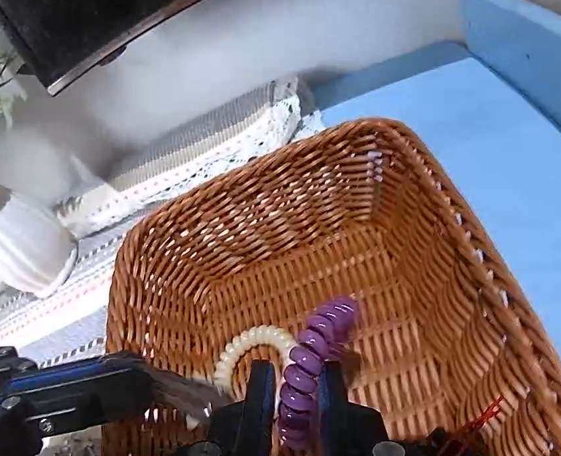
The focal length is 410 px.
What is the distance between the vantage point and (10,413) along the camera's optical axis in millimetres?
100

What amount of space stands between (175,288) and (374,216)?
0.136 metres

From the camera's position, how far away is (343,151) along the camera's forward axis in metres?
0.243

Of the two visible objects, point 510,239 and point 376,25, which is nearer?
point 510,239

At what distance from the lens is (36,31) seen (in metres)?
0.256

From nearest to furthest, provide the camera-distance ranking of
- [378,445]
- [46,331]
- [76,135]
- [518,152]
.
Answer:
[378,445]
[518,152]
[46,331]
[76,135]

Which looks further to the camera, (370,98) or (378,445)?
(370,98)

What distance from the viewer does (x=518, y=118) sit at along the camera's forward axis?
27.8 cm

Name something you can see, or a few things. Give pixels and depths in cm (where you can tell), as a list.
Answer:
- brown wicker basket [438,237]: 17.9 cm
- purple spiral hair tie [306,376]
- cream spiral hair tie [249,342]

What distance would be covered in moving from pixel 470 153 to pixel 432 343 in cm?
15.9

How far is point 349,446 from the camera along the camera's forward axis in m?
0.081

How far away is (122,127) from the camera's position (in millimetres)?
439

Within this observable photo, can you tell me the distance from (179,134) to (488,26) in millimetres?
334

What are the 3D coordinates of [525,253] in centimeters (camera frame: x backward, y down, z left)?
(-20.6, 1.2, -14.1)

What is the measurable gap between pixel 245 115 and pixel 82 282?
0.780 ft

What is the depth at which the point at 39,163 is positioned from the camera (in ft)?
1.483

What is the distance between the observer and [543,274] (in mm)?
192

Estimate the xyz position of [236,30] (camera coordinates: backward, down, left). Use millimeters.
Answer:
(-380, -201, 46)
